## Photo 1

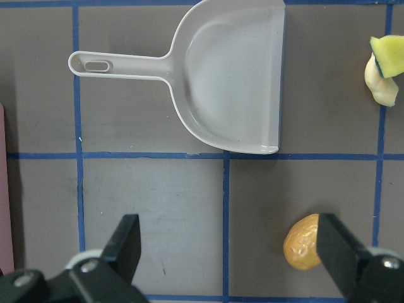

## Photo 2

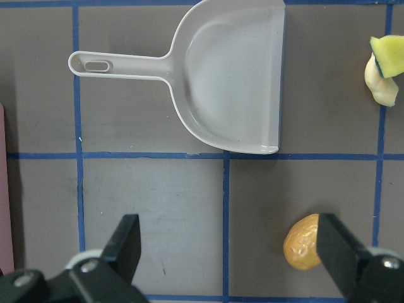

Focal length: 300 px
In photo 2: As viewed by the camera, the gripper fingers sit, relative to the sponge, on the left.
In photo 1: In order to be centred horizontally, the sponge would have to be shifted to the left.
